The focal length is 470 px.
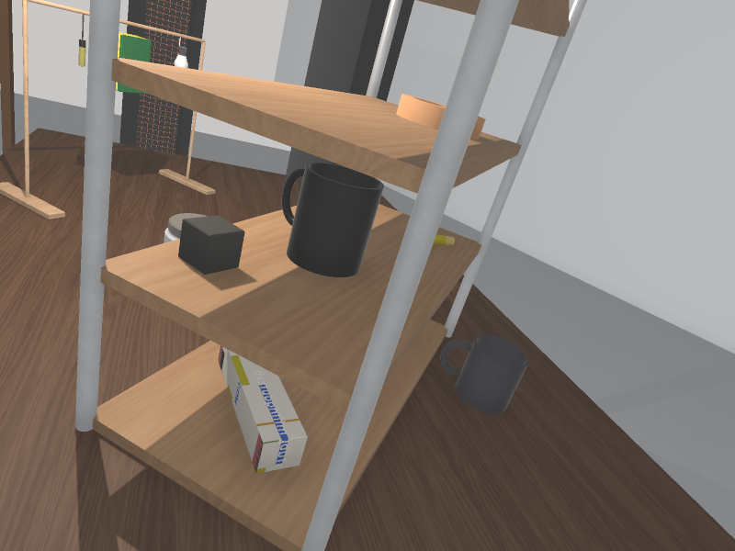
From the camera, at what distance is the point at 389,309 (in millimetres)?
293

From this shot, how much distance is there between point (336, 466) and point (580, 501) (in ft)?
1.214

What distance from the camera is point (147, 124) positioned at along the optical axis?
190.6cm

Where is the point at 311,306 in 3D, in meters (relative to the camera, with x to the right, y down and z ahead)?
(-0.051, 0.028, 0.434)

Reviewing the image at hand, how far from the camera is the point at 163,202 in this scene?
1046 mm

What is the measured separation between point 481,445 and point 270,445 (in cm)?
29.0

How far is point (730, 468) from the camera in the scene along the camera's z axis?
6.184 ft

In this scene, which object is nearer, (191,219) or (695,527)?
(191,219)

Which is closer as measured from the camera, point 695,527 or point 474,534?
point 474,534

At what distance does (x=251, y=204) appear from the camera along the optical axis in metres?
1.196

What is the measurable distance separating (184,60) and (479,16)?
974mm

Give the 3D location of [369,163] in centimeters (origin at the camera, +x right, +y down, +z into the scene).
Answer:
(0.1, -6.6, 28.1)

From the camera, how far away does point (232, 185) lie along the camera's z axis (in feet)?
4.261

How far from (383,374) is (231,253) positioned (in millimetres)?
210

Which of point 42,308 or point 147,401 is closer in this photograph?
point 147,401

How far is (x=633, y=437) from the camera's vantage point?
1896mm

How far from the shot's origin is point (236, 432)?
0.493 metres
